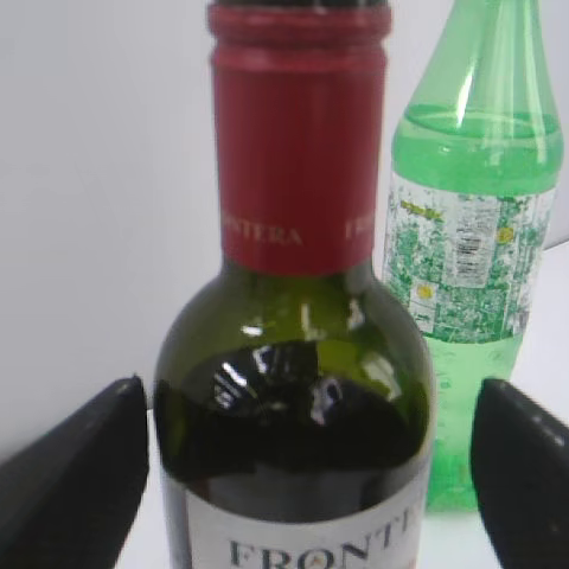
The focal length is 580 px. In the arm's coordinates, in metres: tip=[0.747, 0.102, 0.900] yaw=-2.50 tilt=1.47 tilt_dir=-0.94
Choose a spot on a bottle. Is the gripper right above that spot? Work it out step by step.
Bottle: at (478, 142)
Where the gripper would land: (309, 425)
Offset right in the image ~ 0.052 m
Offset up in the image ~ 0.100 m
Image right, in the arm's axes = (cos(yaw), sin(yaw)) = (cos(-2.50), sin(-2.50)) = (-0.801, -0.598)
Image up, in the arm's axes = (-sin(yaw), cos(yaw)) = (0.598, -0.801)
Move = offset right * image right + offset up * image up = 0.052 * (-0.801, -0.598) + 0.100 * (0.598, -0.801) = (0.018, -0.111) m
Target = tip + move = (0.747, 0.102) + (0.018, -0.111) = (0.765, -0.009) m
Length of the move = sqrt(0.018**2 + (-0.111)**2) = 0.112 m
Lined up (within 0.02 m)? 0.112 >= 0.02, so no
